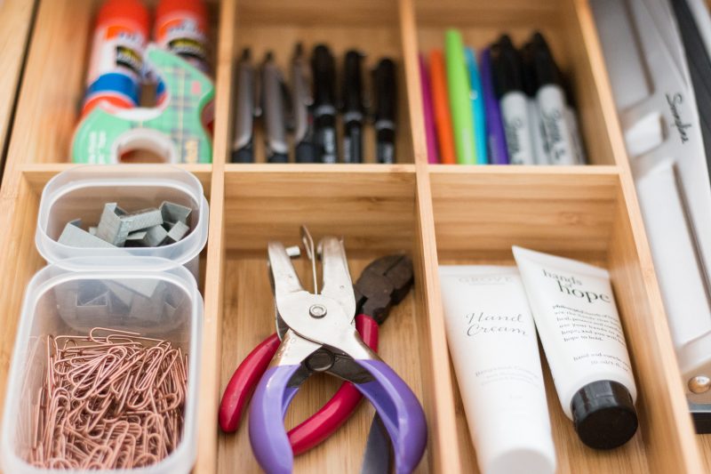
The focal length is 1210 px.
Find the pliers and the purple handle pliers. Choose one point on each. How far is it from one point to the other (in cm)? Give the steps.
Pliers: at (347, 398), depth ≈ 62.6 cm
Purple handle pliers: at (329, 354), depth ≈ 62.8 cm
Difference in the image plane ≈ 2.5 cm
Depth difference = 62.8 − 62.6 = 0.2 cm
Total distance = √(difference in the image plane² + depth difference²) = √(2.5² + 0.2²) = 2.5 cm
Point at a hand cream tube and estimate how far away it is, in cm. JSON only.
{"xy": [582, 346], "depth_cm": 63.3}
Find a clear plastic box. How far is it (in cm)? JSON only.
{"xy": [129, 196], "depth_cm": 67.2}
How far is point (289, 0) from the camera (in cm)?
78.9
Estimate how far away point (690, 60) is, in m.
0.714
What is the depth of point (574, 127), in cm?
74.7
